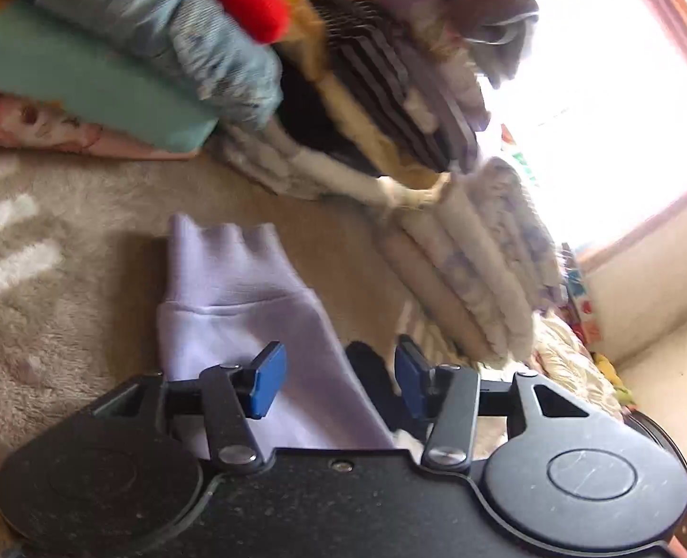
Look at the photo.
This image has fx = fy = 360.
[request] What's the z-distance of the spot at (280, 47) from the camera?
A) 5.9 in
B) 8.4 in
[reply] B) 8.4 in
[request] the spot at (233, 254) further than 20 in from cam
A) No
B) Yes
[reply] A) No
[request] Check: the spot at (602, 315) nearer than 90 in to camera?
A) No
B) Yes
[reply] B) Yes
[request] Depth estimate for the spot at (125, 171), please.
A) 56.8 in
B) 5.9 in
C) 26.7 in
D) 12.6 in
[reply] B) 5.9 in
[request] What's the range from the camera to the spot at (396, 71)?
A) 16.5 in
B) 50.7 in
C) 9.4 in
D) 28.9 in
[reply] C) 9.4 in
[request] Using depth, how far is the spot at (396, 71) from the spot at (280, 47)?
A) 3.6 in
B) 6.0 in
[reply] A) 3.6 in
